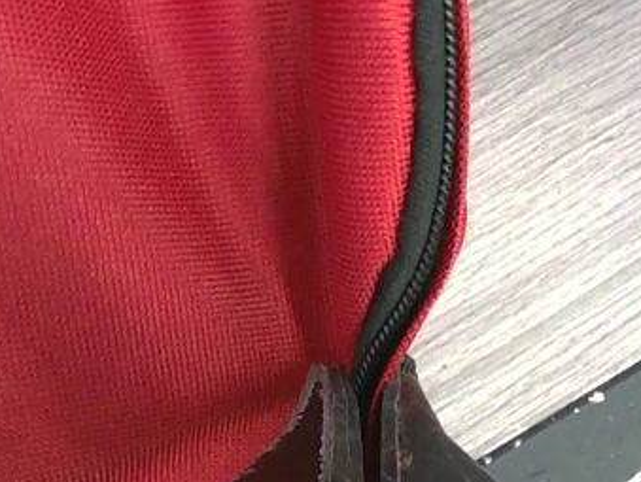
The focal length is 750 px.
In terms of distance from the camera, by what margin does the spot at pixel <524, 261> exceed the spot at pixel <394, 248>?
2.8 inches.
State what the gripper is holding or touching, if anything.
The gripper's dark fingertips appear to be pinching the zippered edge of a red fabric item.
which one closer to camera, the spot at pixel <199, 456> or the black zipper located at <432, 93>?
The black zipper located at <432, 93>.
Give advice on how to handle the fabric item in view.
Grip the edge firmly but pull gently and smoothly, so that the cloth doesn't snag or bunch up in the zipper teeth.
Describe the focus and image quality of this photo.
The photo is somewhat soft and low in resolution, though the fabric's weave is still visible.
